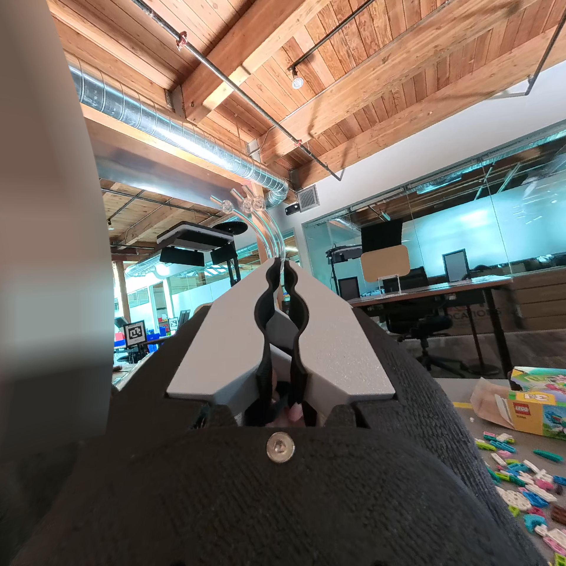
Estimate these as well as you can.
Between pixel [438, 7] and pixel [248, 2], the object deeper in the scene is pixel [438, 7].
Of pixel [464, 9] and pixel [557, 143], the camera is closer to pixel [464, 9].
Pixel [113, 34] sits 197 centimetres from the camera.
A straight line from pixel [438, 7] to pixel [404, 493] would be 375 centimetres long.
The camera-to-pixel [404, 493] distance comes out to 4 centimetres.
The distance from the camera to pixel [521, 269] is 305 centimetres.
